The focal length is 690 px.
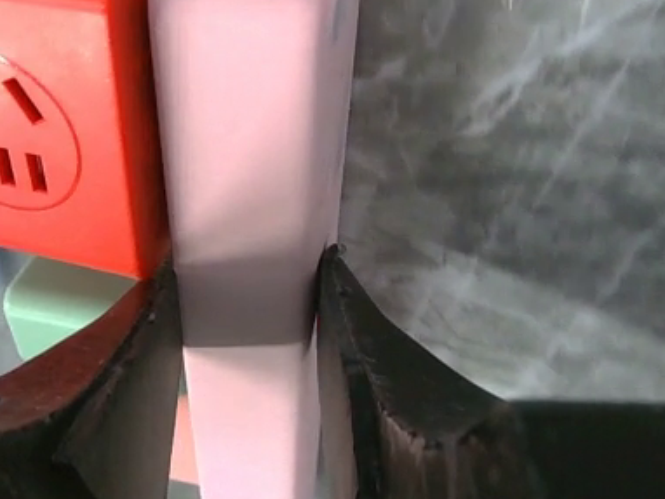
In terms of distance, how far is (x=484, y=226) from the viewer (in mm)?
146

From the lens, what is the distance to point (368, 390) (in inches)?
3.17

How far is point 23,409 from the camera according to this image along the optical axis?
0.224 feet

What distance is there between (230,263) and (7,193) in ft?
0.14

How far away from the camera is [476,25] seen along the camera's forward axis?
0.398 feet

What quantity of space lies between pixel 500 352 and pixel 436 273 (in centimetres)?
2.3

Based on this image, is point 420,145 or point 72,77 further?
point 420,145

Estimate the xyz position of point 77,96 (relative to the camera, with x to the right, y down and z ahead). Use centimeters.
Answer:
(-3.8, -2.3, 9.9)

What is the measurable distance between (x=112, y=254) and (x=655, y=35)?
0.10m

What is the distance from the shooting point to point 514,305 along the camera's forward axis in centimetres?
15.4

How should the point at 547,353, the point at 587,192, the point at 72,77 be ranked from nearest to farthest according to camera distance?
the point at 72,77, the point at 587,192, the point at 547,353

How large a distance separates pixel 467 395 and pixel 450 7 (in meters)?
0.07

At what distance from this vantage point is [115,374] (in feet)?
0.27

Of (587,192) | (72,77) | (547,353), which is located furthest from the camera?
(547,353)

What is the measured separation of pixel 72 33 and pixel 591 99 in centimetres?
8.5

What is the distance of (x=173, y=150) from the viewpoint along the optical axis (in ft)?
0.36

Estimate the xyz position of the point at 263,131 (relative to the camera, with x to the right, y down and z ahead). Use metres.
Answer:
(-0.011, -0.019, 0.105)

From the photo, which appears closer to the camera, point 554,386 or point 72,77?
point 72,77

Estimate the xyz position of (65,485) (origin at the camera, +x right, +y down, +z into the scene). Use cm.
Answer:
(-2.4, 2.2, 6.3)

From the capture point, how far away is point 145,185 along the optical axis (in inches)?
4.51

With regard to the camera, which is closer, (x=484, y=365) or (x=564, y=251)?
(x=564, y=251)

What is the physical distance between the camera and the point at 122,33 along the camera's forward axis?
0.09 meters

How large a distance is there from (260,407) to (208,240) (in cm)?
4.9
